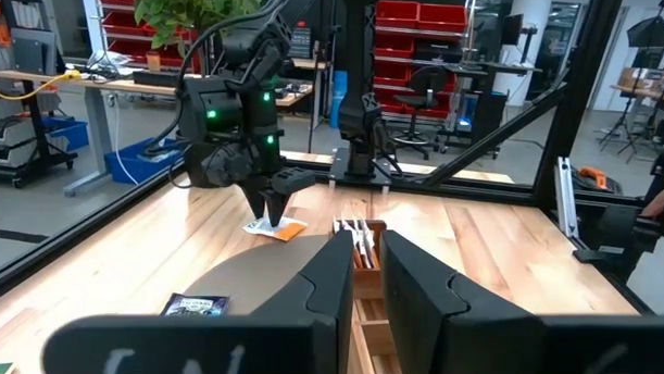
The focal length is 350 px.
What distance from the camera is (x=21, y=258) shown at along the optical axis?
40.3 centimetres

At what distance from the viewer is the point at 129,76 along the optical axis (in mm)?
2163

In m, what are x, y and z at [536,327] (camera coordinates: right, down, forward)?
(0.022, 0.015, 0.037)

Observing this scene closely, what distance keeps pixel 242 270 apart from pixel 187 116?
201 mm

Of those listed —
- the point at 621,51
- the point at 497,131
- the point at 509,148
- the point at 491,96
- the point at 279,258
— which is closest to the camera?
the point at 279,258

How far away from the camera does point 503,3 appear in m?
4.097

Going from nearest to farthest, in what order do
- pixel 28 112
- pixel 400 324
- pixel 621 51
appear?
pixel 400 324
pixel 28 112
pixel 621 51

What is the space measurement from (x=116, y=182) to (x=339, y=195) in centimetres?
247.7

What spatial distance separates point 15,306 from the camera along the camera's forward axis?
36.3 cm

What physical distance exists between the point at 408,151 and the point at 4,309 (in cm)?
341.4

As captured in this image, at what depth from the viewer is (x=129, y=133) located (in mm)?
3234

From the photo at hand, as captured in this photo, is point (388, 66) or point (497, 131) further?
point (388, 66)

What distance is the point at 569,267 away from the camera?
0.503m

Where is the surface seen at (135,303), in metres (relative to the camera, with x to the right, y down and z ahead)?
(-0.212, 0.126, 0.378)

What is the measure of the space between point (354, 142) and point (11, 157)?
269.9 cm

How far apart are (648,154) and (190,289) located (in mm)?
4916

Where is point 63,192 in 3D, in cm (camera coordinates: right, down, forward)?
(-182.2, 4.0, 238.2)

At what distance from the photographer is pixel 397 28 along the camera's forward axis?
3533 mm

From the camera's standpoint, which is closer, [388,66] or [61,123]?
[61,123]

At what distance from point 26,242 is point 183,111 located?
6.690 feet

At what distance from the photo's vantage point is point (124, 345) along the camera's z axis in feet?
0.111

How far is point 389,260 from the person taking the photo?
9.2 centimetres

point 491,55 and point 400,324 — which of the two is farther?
point 491,55
